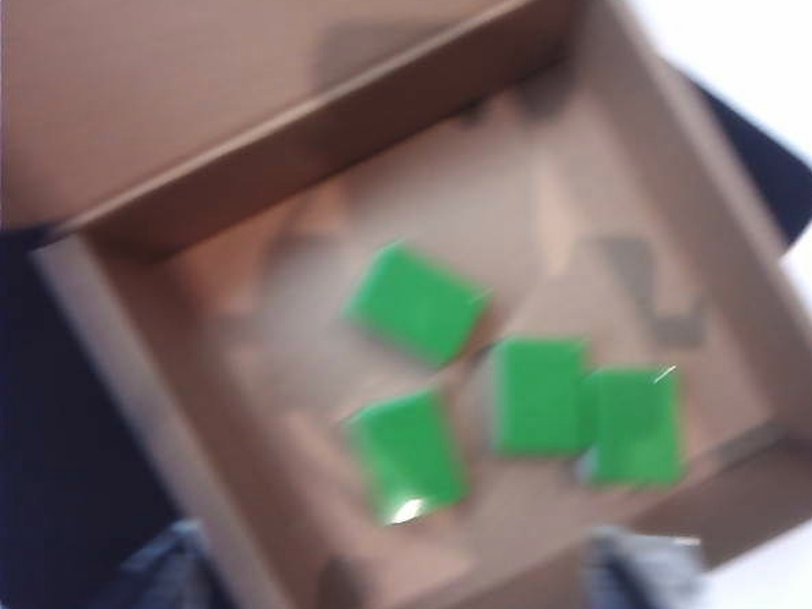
Query: Tell me whether the jaws would still fall short of the brown paper box at (125, 335) once pushed 9 inches along their axis.
(A) Yes (B) No
Result: (B)
Query: State the lateral offset of the brown paper box at (125, 335) with respect to the gripper tips.
(A) 3.7 inches left (B) 3.7 inches right
Result: (A)
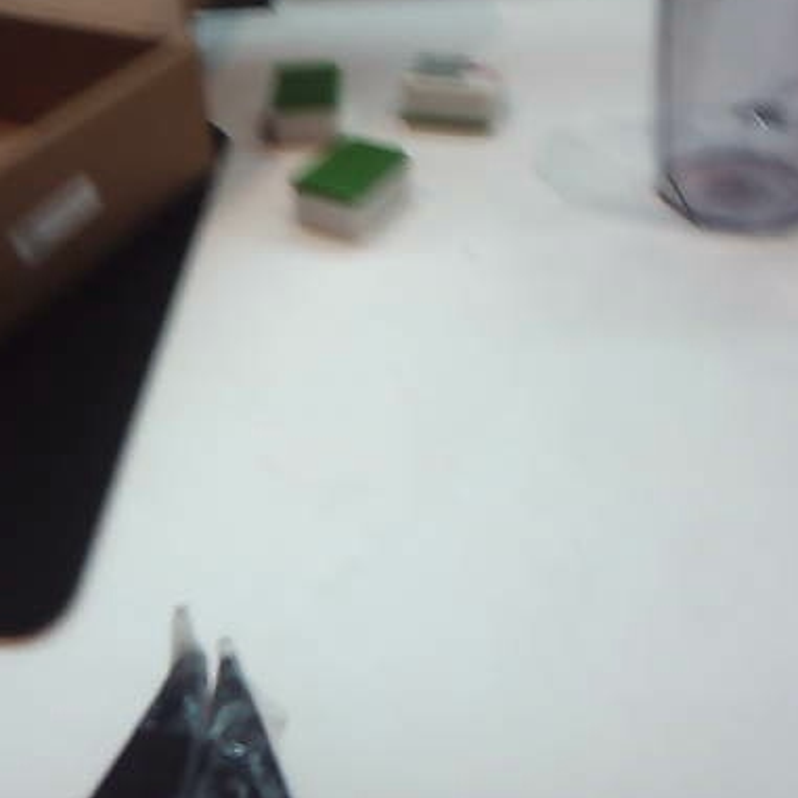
Query: Tell me whether the jaws would still fall short of the cup at (771, 57) once pushed 20 inches along their axis.
(A) No (B) Yes
Result: (A)
Query: State the lateral offset of the cup at (771, 57) with respect to the gripper tips.
(A) 6.4 inches left (B) 6.4 inches right
Result: (B)
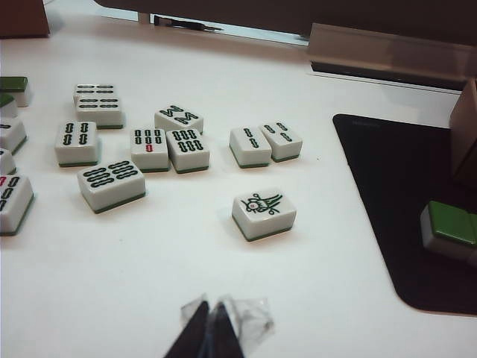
Query: Tell me whether the jaws would still fall short of the loose tiles at (262, 212) once pushed 4.2 inches along their axis.
(A) No (B) Yes
Result: (B)
Query: State the lateral offset of the loose tiles at (262, 212) with respect to the gripper tips.
(A) 0.9 inches left (B) 0.9 inches right
Result: (B)
